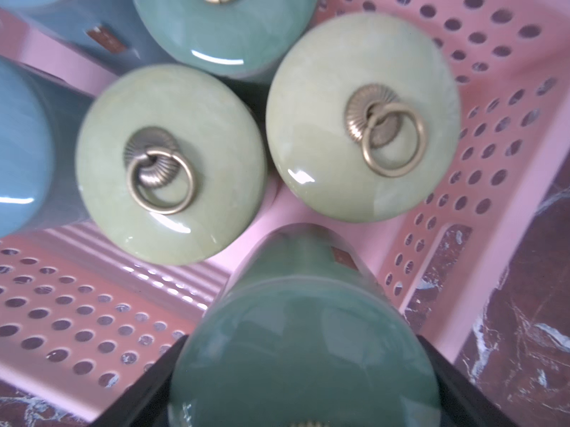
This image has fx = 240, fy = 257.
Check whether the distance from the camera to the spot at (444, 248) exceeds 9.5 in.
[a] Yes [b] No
b
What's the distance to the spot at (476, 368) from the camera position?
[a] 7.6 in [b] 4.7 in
a
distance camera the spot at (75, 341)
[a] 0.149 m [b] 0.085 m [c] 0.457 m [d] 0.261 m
a
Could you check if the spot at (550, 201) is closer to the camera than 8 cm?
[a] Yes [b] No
b
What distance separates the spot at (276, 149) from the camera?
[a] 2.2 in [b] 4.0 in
b
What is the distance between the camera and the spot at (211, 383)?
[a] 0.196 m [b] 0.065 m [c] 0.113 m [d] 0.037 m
b
